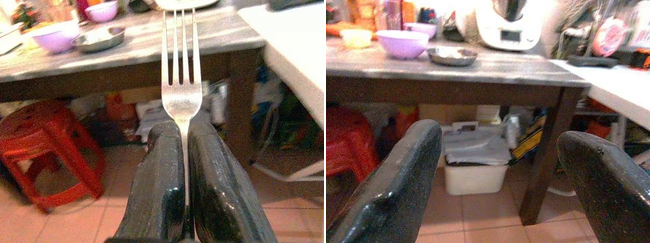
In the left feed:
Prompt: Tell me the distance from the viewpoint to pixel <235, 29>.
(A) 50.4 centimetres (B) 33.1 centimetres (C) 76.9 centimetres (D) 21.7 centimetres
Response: (A)

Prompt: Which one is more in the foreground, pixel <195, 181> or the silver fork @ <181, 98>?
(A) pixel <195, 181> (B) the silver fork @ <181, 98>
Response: (A)

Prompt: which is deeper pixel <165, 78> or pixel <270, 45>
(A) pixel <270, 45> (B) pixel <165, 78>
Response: (A)

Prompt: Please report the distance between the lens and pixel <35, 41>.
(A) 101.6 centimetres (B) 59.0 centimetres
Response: (B)

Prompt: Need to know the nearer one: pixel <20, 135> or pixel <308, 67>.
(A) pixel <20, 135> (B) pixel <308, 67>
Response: (B)

